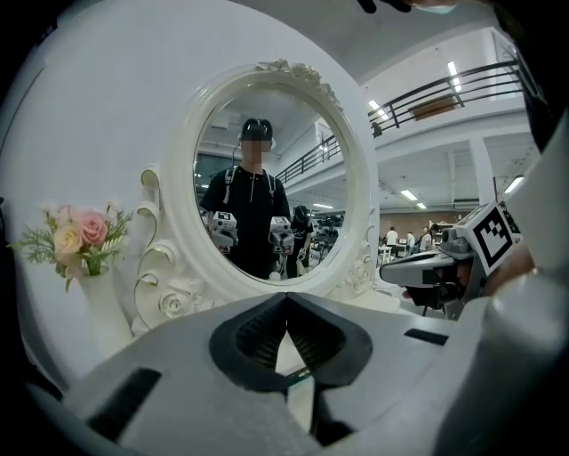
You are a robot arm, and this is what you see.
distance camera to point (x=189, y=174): 196 mm
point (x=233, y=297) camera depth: 224 mm
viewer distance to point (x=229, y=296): 221 mm
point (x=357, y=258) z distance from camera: 407 mm
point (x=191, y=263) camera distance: 192 mm
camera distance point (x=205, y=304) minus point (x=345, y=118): -151 mm
